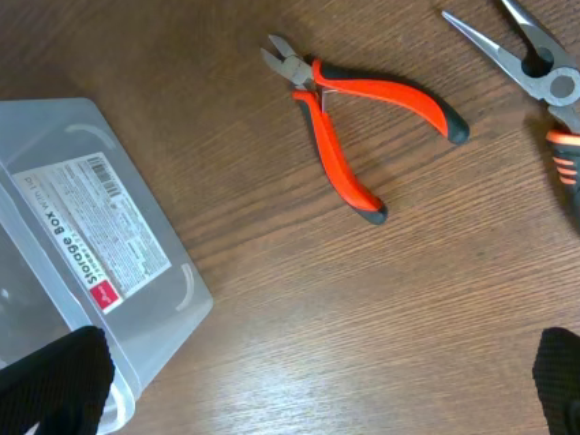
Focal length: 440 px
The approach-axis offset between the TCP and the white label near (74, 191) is 15 centimeters.
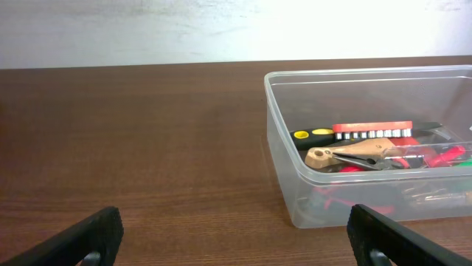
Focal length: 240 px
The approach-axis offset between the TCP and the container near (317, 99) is 26 centimeters.
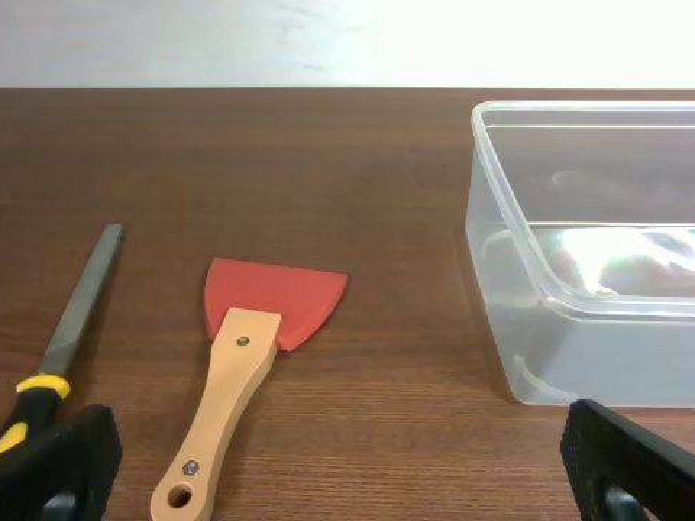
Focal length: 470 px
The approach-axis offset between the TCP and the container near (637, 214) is 27 centimeters.
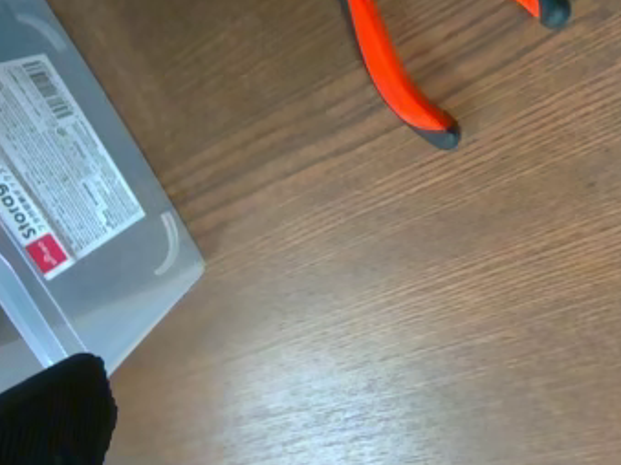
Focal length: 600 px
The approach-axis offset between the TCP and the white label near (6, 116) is 14 centimeters.
